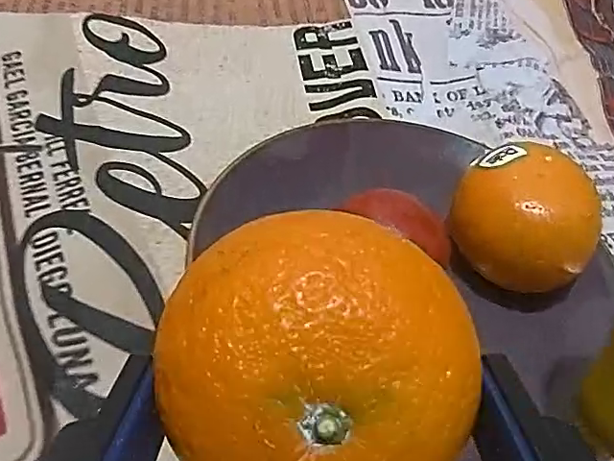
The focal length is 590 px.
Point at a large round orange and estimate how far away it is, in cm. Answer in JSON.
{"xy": [317, 350], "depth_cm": 9.0}
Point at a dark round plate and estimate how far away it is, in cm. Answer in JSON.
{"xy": [551, 337], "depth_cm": 23.9}
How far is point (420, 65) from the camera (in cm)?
38.0
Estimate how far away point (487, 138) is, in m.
0.329
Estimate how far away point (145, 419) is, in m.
0.096
